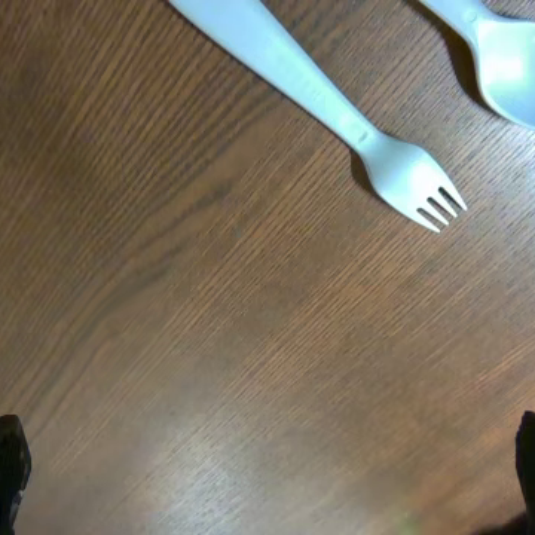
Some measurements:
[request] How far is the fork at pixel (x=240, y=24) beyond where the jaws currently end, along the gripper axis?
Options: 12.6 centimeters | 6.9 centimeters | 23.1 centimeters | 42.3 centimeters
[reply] 12.6 centimeters
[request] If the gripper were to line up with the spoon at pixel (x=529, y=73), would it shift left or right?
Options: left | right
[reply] right
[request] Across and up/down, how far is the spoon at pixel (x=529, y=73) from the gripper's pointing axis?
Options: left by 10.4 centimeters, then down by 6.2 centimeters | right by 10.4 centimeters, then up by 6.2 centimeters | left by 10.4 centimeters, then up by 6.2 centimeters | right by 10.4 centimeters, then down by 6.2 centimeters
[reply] right by 10.4 centimeters, then up by 6.2 centimeters
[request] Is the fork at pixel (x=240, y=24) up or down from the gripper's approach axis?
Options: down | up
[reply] up
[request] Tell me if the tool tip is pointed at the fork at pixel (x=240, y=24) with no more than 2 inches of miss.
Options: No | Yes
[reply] No
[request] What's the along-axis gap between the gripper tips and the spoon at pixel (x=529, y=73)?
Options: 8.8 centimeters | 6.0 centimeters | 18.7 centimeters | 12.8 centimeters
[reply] 12.8 centimeters
